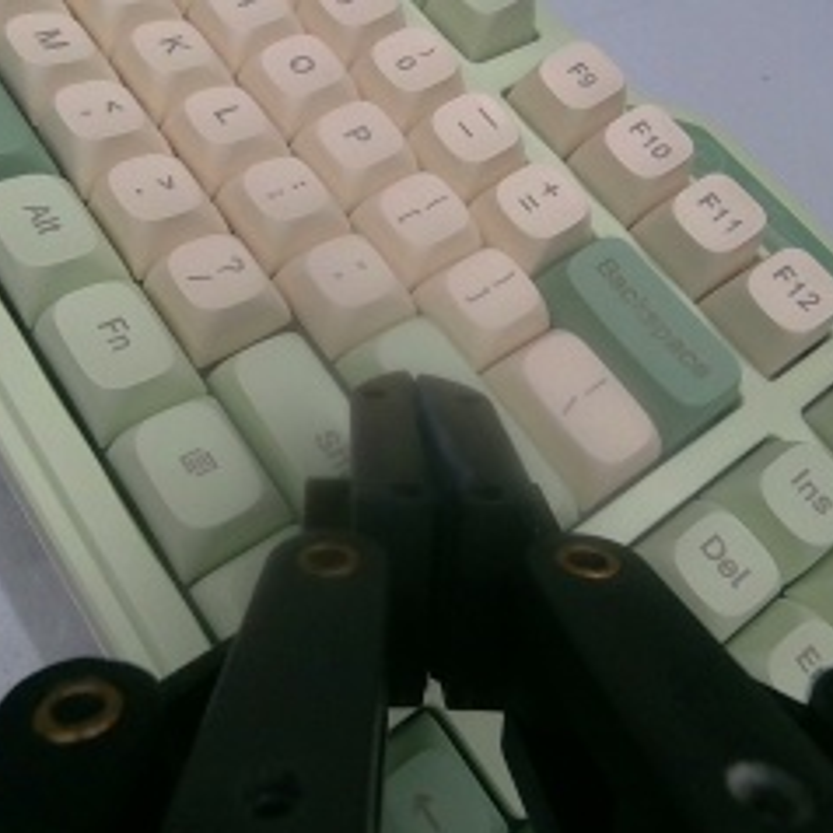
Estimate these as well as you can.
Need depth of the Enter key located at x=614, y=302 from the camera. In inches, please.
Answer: About 4.9 in.
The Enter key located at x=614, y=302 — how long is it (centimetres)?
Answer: About 3.5 cm.
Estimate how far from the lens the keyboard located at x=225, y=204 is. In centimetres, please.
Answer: About 12.8 cm.
